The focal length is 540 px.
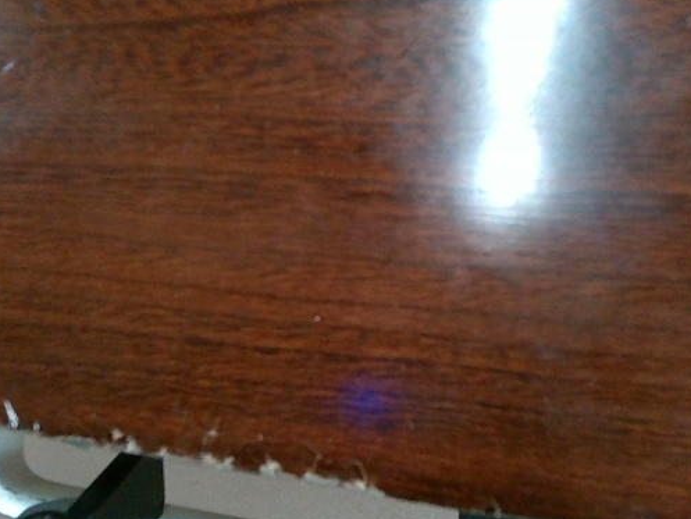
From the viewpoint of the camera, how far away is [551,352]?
0.089 m

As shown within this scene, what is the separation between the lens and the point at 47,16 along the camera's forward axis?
4.21 inches

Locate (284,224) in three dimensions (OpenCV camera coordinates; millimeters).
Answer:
(-11, -6, 96)

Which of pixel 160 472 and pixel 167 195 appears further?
pixel 160 472

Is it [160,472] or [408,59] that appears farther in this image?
[160,472]

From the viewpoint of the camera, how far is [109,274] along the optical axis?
3.88 inches

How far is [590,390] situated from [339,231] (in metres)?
0.049

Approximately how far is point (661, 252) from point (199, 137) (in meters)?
0.084

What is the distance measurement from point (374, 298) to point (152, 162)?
49mm

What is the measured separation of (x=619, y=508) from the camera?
3.31 inches

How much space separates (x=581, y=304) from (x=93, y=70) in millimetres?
100

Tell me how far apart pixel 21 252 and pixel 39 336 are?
1.6 cm

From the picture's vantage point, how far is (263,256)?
9.6 centimetres

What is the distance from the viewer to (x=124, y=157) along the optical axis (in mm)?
101

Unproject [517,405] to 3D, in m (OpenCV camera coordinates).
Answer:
(0.028, 0.024, 0.088)

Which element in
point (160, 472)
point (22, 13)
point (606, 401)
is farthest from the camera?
point (160, 472)

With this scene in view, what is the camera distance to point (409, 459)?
88mm

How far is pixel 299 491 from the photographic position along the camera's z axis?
0.179 meters

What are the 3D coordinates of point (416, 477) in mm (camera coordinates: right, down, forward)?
(12, 36, 88)

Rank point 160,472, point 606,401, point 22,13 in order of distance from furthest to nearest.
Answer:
point 160,472
point 22,13
point 606,401

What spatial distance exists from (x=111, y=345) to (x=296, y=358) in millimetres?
34

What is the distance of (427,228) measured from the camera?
0.306 ft

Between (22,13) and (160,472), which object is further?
(160,472)
